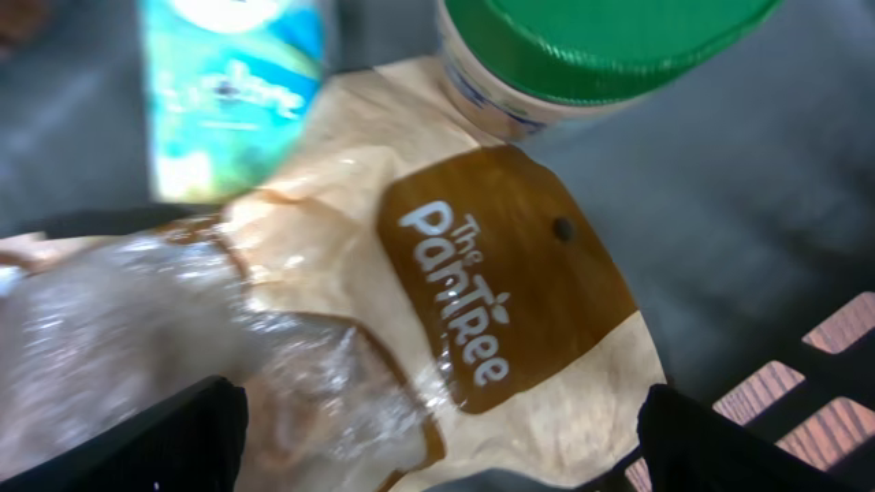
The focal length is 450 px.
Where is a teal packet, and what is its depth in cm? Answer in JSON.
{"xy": [235, 49], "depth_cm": 12.4}
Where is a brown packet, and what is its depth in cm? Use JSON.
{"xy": [412, 233], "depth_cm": 12.6}
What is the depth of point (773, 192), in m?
0.16
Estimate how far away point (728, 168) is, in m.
0.16
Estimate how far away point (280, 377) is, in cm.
12.5
